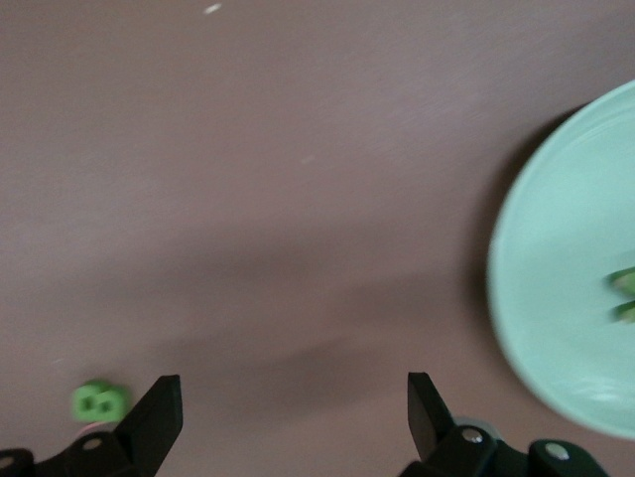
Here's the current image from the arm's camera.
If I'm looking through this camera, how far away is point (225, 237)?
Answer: Roughly 23.0 cm from the viewpoint.
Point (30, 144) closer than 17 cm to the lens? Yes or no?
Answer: No
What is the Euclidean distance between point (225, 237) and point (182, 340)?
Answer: Around 7.3 cm, point to point.
